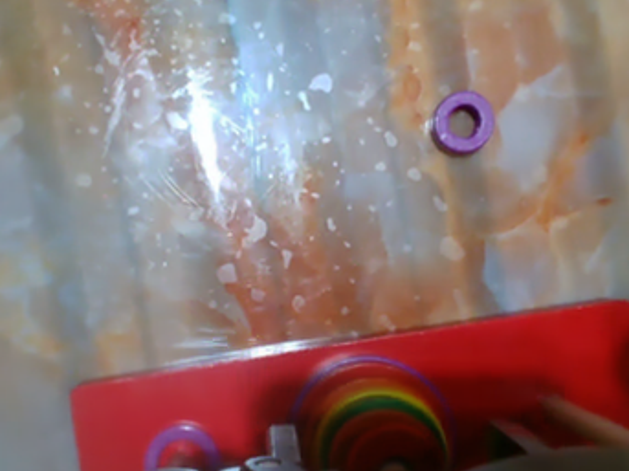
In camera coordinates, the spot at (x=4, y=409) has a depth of 10.4 in.
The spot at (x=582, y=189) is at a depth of 11.0 in.
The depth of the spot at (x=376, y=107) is 10.8 in.
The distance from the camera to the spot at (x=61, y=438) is 10.5 in.
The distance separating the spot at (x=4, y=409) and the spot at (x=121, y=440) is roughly 1.6 in.
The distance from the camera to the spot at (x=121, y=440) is 10.3 in.
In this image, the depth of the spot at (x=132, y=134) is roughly 10.6 in.
